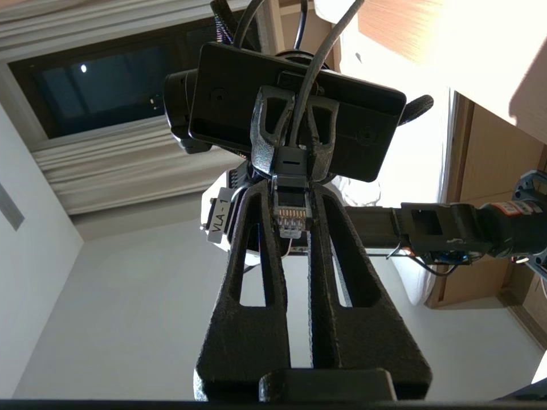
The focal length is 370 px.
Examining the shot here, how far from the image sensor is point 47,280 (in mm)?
2896

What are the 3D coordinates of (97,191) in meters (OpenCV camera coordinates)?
(-1.672, -0.126, 3.403)

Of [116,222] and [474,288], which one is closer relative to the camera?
[474,288]

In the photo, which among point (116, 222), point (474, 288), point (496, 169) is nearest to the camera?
point (496, 169)

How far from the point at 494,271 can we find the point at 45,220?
333.4 cm

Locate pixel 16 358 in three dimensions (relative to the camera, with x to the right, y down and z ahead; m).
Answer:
(-1.742, 1.038, 2.392)

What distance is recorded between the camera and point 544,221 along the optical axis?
0.56 meters

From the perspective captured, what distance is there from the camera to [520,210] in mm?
575

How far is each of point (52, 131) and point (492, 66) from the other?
3.60m

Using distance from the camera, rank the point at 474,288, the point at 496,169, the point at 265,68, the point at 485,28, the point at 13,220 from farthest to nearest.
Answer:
the point at 13,220
the point at 474,288
the point at 496,169
the point at 485,28
the point at 265,68

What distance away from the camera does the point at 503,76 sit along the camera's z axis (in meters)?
0.53

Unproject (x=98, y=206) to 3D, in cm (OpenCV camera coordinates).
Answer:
(-167.9, 1.4, 345.2)

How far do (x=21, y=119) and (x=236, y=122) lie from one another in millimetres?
3548

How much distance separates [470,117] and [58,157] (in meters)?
3.24

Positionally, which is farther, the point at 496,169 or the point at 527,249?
the point at 496,169

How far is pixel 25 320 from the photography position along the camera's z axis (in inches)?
101.64

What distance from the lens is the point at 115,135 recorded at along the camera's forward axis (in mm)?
3152

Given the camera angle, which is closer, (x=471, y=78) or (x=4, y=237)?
(x=471, y=78)

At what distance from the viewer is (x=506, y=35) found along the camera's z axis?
50.9cm

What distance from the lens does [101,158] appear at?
319.3cm

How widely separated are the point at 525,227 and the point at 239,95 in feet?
1.79

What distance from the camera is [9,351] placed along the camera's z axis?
7.756 feet

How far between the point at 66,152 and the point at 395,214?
3.34 m
